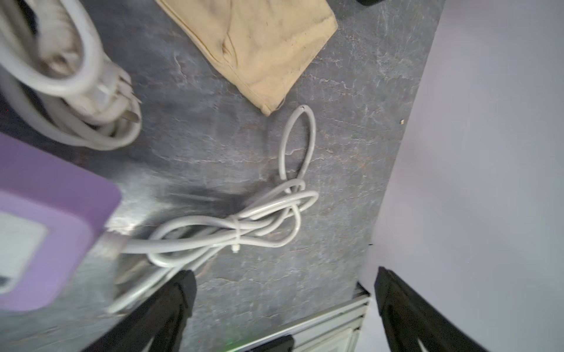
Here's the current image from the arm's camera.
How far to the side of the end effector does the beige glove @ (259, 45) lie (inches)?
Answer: 0.9 to the left
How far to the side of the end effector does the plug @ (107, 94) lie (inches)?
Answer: 3.9 to the left
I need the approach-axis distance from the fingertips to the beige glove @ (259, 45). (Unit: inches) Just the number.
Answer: 5.8
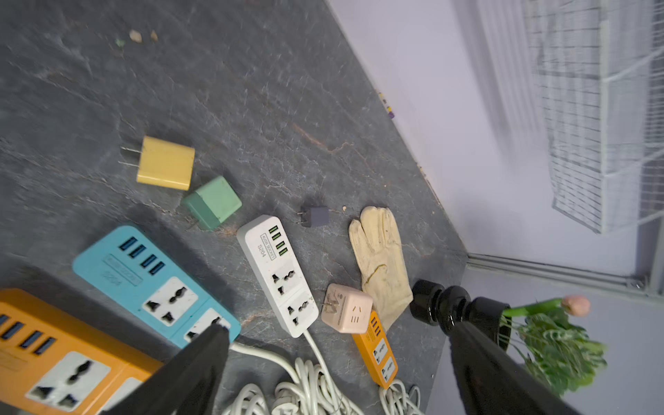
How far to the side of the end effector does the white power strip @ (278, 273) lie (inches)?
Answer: 2.8 to the left
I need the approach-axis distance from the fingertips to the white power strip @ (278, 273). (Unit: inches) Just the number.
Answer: 6.7
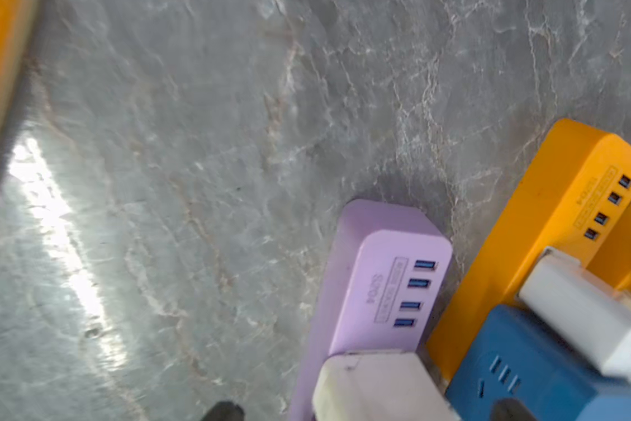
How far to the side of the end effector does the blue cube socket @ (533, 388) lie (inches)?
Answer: 3.1 to the right
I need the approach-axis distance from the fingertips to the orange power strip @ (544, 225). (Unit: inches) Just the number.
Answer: 4.2
